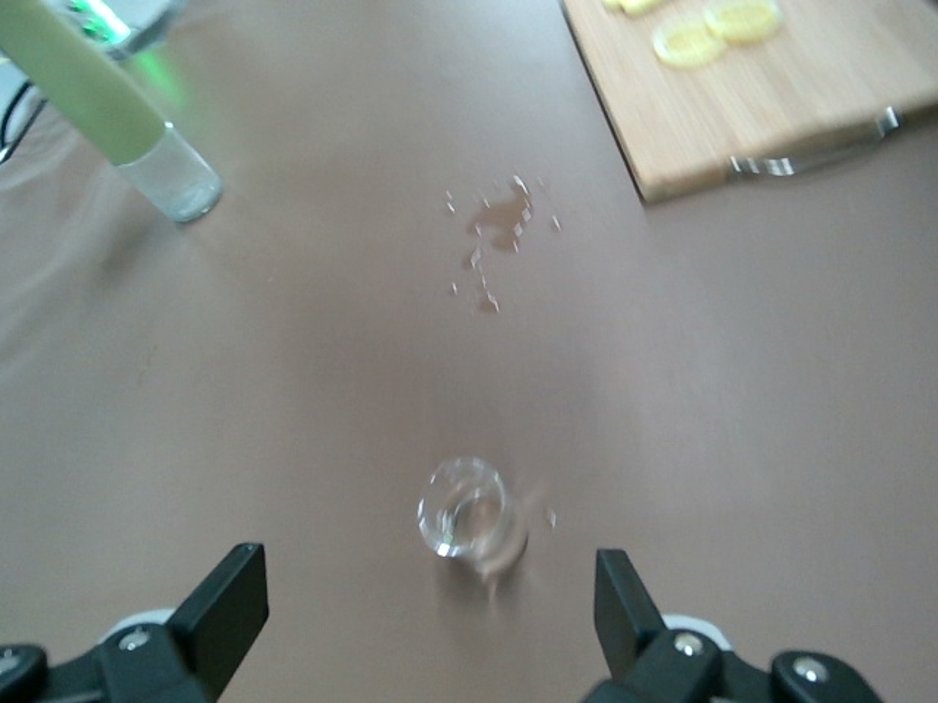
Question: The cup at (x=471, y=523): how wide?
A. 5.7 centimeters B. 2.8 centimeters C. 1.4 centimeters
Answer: A. 5.7 centimeters

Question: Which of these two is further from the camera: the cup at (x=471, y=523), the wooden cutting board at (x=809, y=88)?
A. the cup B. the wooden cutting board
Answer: B. the wooden cutting board

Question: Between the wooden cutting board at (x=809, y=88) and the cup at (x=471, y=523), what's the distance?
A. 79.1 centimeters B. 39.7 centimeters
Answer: B. 39.7 centimeters

